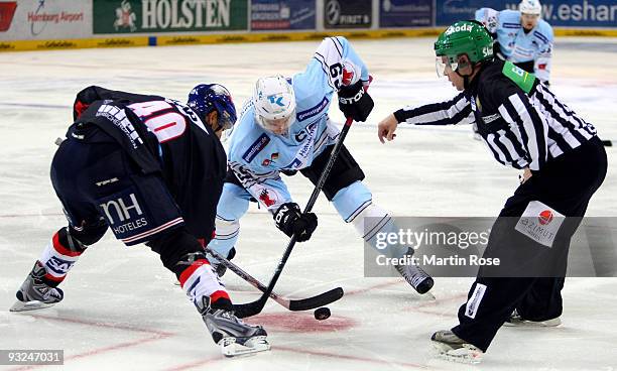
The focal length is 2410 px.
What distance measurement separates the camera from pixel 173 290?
9.82m

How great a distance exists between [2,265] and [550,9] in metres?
38.6

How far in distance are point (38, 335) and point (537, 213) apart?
1833 millimetres

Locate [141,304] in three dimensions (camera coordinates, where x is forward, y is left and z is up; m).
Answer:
(9.36, 0.65, -0.46)

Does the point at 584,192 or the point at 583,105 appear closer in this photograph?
the point at 584,192

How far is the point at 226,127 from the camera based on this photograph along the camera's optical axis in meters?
8.47

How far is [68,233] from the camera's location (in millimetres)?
8867

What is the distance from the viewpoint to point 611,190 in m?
14.6

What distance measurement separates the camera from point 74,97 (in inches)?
949

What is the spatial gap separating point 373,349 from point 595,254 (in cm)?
317

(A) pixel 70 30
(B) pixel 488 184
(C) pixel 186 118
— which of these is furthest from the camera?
(A) pixel 70 30

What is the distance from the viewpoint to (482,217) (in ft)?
42.6

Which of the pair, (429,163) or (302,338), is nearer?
(302,338)

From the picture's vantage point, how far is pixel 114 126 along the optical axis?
305 inches

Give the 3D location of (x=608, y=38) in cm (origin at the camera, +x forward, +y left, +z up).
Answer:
(4628, -576, 282)

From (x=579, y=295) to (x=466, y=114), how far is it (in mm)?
1222

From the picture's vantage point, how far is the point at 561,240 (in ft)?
26.9

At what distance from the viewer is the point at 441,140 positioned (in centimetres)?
1917

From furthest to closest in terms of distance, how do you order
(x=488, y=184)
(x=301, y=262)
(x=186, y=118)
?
(x=488, y=184) → (x=301, y=262) → (x=186, y=118)

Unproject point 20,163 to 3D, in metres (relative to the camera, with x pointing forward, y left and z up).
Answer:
(16.30, 1.95, 0.15)

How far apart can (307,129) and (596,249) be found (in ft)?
7.17

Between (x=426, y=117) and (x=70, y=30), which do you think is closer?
(x=426, y=117)

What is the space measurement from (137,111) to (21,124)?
12402 millimetres
